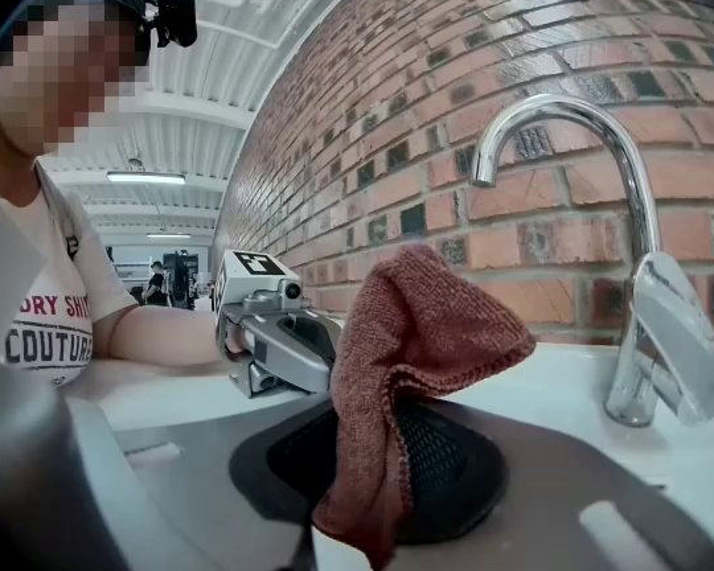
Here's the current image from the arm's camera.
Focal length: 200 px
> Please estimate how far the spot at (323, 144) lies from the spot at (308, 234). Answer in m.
0.260 metres
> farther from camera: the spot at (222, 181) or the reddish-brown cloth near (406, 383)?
the spot at (222, 181)
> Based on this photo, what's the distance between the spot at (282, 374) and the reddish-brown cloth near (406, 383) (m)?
0.093 metres
